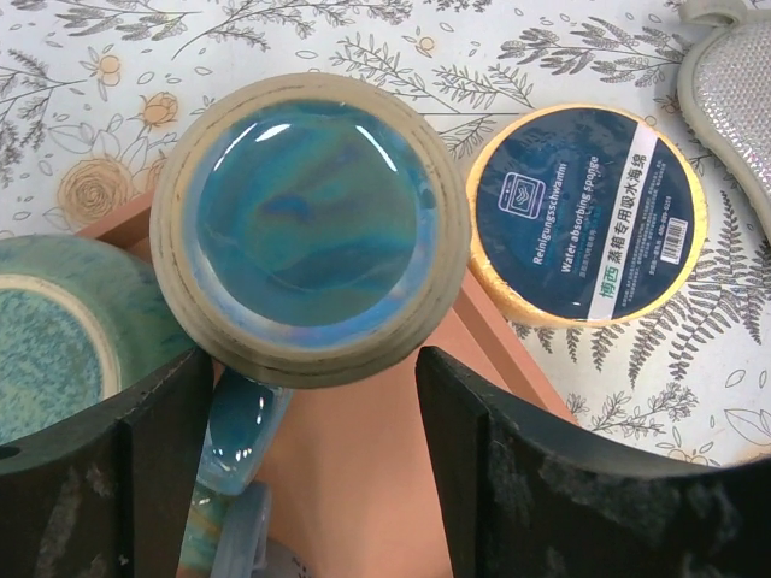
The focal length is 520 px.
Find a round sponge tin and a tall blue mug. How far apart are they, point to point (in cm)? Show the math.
Round sponge tin: pixel (586, 217), depth ≈ 22.5 cm
Tall blue mug: pixel (312, 230), depth ≈ 13.4 cm
Offset across the image ≈ 11.9 cm
Depth offset = 22.5 - 13.4 = 9.1 cm
Total distance = √(offset across the image² + depth offset²) = √(11.9² + 9.1²) = 15.0 cm
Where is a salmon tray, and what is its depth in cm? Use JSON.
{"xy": [381, 483], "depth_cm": 23.5}
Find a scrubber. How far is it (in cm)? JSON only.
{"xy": [766, 134], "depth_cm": 24.9}
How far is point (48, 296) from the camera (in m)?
0.16
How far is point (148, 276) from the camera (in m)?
0.18
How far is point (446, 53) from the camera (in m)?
0.28
